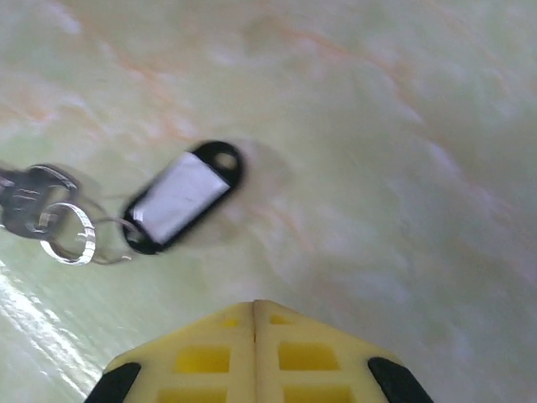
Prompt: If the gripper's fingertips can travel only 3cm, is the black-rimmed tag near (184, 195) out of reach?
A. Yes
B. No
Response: A

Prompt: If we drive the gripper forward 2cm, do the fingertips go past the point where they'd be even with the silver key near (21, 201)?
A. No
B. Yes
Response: A

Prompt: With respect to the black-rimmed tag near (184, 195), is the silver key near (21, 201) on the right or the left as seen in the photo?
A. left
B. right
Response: A

